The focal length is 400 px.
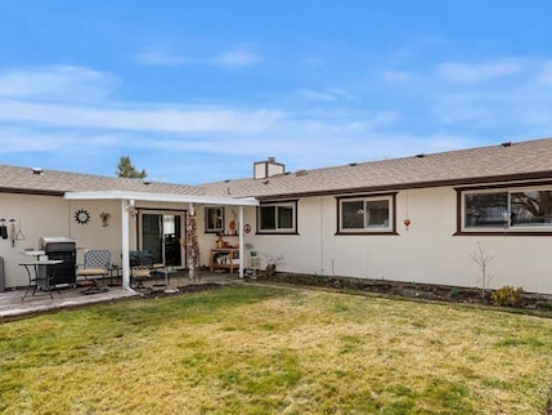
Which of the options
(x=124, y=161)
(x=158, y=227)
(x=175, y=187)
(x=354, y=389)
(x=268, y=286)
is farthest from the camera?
(x=124, y=161)

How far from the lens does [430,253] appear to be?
30.1 feet

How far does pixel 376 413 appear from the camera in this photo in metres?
3.15

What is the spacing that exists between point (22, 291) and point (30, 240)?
147cm

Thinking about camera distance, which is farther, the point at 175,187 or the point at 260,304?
the point at 175,187

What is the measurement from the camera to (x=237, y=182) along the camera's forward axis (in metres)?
16.8

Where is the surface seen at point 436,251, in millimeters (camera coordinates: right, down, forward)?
(3679, 1030, 9081)

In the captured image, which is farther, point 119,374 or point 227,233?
point 227,233

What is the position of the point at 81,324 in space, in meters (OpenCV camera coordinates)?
(-3.09, 1.86, 6.19)

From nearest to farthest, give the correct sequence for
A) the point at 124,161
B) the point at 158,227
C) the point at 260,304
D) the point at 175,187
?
the point at 260,304, the point at 158,227, the point at 175,187, the point at 124,161

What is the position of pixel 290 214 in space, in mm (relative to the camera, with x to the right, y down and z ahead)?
(424, 235, 12155)

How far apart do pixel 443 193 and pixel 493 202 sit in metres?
1.03

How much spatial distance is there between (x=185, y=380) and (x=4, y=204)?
8.45 metres

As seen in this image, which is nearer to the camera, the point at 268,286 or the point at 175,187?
the point at 268,286

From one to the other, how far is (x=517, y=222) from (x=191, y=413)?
7.65m

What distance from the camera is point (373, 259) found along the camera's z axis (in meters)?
10.1

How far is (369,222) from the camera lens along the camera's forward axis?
1038 cm

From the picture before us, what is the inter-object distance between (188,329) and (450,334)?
3777 millimetres

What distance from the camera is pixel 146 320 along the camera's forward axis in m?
6.42

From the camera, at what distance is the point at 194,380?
3.84 meters

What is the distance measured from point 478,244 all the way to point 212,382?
692 centimetres

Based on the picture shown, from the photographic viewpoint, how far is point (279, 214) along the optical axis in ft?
40.9

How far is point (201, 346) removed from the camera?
496 cm
